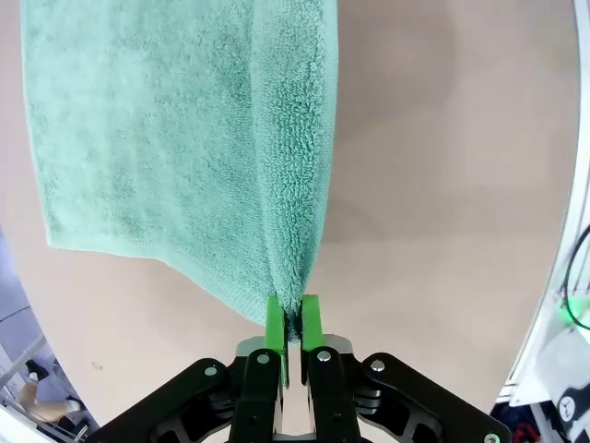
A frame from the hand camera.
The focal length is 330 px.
- Compute the norm of the vector from the point at (x=77, y=190) to the point at (x=515, y=204). Give it in cm.
- It's about 36.8 cm.
- how far away is the point at (x=499, y=351) from the camera in this shot
Give it in cm.
- That's 25.8 cm.
- what depth is the towel located at (x=184, y=138) at
Give it in cm.
- About 22.2 cm from the camera.
- Guess how far the point at (x=77, y=190) is from the lens. Give it in cm.
- 26.5 cm or so.
- If you measured straight from the towel located at (x=184, y=138) to the point at (x=436, y=188) with a ruler, what would you get in cm?
- Just about 17.9 cm.
